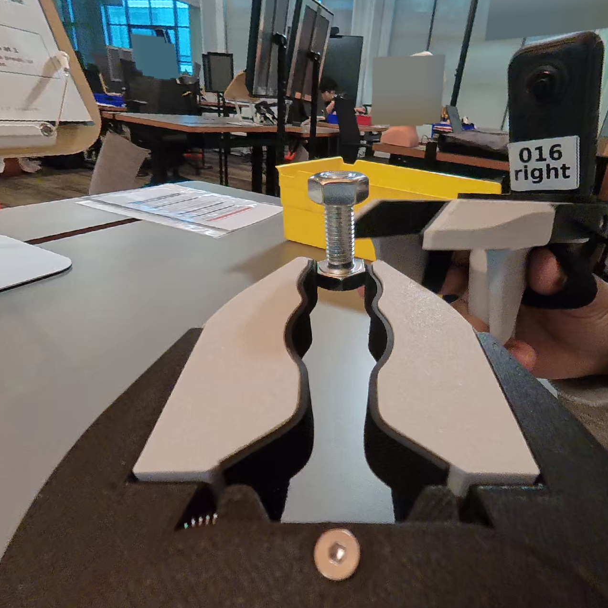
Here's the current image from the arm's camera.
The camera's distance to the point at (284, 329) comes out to 9.6 centimetres.
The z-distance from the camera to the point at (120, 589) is 5.1 centimetres.
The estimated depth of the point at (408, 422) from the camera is 7.0 centimetres.
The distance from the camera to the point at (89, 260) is 46.9 centimetres.
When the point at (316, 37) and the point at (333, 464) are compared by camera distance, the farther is the point at (316, 37).
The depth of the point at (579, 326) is 21.0 centimetres.
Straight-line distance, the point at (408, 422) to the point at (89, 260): 48.1 centimetres.
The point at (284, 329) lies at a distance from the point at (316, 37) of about 160.7 centimetres.
